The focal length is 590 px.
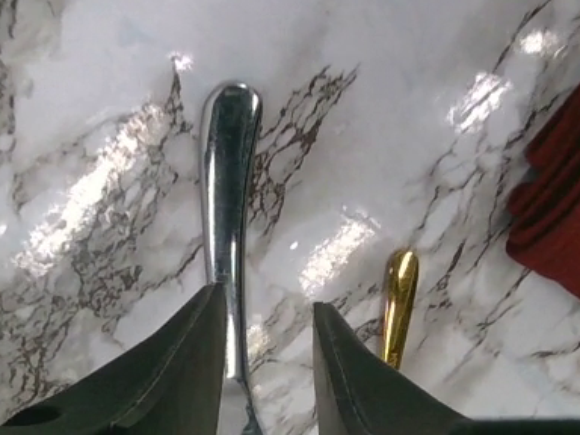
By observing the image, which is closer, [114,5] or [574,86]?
[114,5]

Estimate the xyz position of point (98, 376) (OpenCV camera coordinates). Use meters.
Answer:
(-0.030, 0.025, 0.093)

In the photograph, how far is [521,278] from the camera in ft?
0.731

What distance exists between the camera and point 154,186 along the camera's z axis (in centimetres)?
20.0

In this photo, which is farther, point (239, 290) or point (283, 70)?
point (239, 290)

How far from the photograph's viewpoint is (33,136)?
191 millimetres

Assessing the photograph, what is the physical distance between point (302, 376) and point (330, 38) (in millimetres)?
124

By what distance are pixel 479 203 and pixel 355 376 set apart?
136 mm

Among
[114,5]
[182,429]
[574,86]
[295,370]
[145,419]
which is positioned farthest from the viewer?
[295,370]

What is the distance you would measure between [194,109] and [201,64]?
0.014 m

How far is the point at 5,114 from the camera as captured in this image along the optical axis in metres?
0.188

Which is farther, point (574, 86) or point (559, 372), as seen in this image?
point (559, 372)

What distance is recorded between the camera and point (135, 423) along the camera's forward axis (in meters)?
0.074

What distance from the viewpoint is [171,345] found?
0.109 metres

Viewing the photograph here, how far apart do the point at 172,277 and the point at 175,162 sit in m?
0.041

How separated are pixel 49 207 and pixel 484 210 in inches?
5.97

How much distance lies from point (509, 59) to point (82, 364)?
0.185m

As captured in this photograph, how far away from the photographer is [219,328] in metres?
0.161

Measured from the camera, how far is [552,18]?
0.195 m

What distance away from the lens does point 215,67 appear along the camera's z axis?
0.190 meters

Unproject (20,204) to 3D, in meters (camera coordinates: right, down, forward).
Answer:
(-0.090, -0.004, 0.197)

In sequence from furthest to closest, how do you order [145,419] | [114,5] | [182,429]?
[114,5] → [182,429] → [145,419]

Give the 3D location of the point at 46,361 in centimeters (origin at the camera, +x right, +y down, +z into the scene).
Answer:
(-9.0, 5.3, 21.5)
